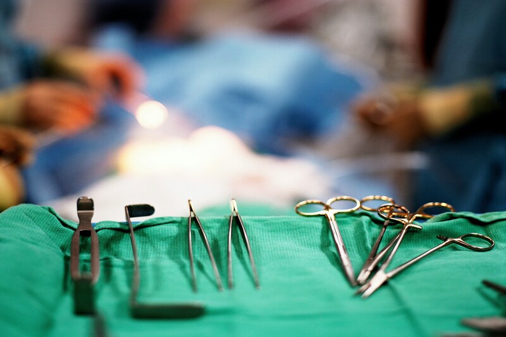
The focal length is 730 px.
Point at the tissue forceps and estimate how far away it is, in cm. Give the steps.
Pixel: (446, 241)
Edges: (358, 289), (487, 236)
Size in pixels = sqrt((487 - 358)**2 + (289 - 236)**2) = 139 px
Real size ~ 14.0 cm
Distance from the camera = focal length * real size / size in pixels = 730 * 14.0 / 139 = 73.5 cm
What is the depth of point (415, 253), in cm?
76.5
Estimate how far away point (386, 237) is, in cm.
78.0
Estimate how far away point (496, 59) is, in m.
1.144
